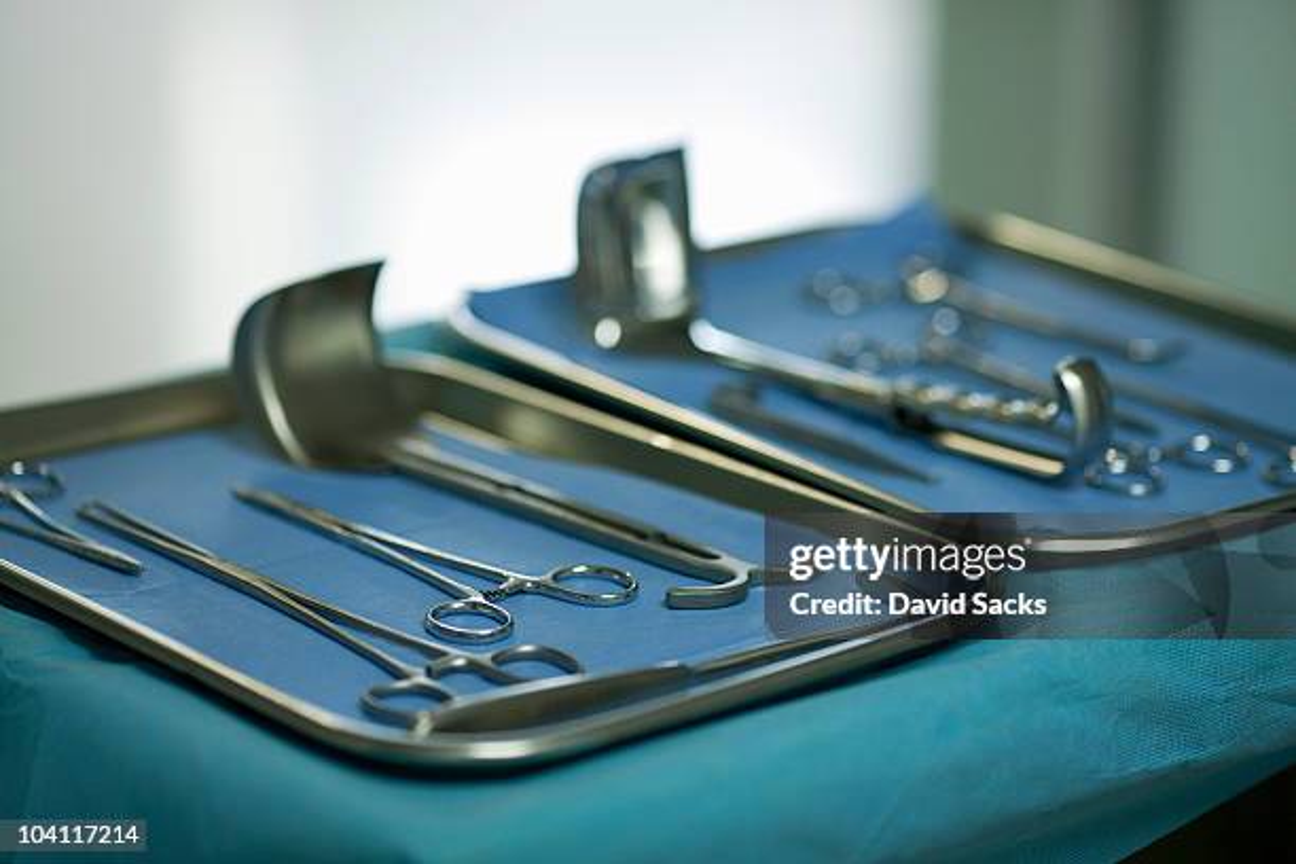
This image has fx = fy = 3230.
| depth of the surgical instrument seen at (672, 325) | 128 centimetres |
